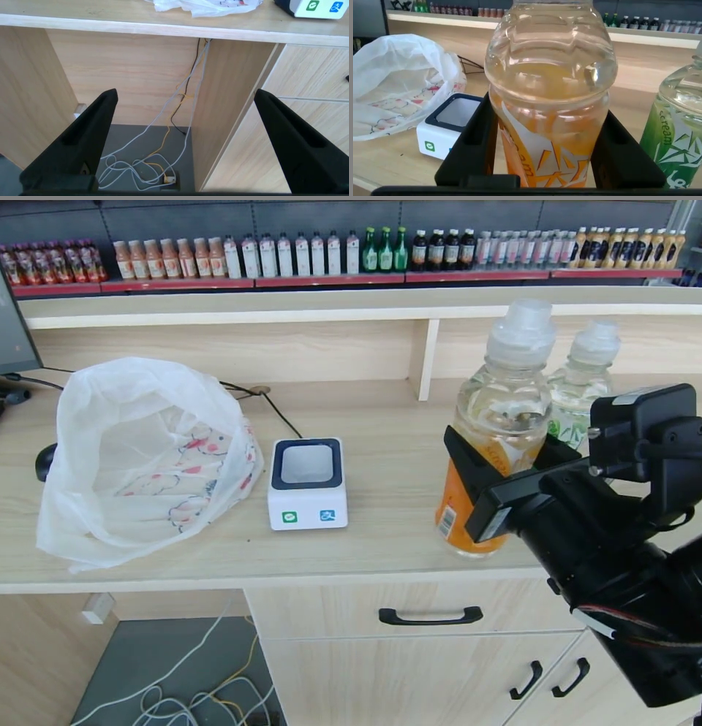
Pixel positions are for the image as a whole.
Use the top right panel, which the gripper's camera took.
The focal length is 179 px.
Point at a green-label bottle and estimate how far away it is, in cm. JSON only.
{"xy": [680, 125], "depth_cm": 15.9}
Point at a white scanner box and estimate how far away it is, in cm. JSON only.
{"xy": [451, 128], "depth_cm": 28.4}
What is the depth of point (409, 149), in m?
0.31
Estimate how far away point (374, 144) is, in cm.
32.0
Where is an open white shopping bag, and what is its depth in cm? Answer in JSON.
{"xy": [402, 81], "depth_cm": 53.8}
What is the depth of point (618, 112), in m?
0.45
